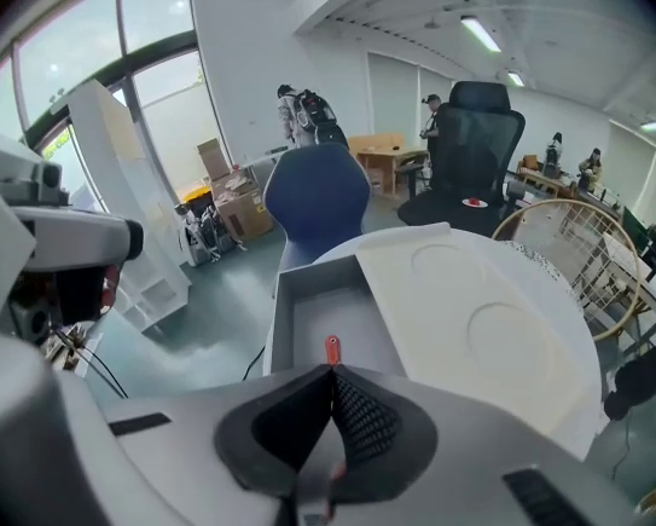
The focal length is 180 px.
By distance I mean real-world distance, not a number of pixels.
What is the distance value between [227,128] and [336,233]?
2.279m

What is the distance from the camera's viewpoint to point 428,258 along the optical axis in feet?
0.635

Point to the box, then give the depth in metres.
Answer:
(288, 295), 0.240 metres

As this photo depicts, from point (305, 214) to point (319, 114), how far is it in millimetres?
1353

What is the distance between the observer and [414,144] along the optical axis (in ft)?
11.154

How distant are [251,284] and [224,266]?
494 mm

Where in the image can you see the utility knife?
(332,351)

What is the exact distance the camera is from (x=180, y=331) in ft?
3.549

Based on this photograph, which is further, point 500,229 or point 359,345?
point 500,229

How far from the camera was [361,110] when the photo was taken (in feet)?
8.272

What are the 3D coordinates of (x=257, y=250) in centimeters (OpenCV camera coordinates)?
(-69.3, -12.4, 174.6)

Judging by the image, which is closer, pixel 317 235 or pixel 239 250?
pixel 317 235

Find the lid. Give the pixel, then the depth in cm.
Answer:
(470, 321), 12.7 cm

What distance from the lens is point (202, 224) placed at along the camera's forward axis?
165.1 centimetres

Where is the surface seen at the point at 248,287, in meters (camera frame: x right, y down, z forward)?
(-0.627, 0.184, 1.360)

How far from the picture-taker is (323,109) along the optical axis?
146.7 cm

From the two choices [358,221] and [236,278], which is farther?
[236,278]

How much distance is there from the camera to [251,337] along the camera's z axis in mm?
1004

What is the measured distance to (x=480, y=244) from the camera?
298 millimetres

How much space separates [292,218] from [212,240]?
1.338 m
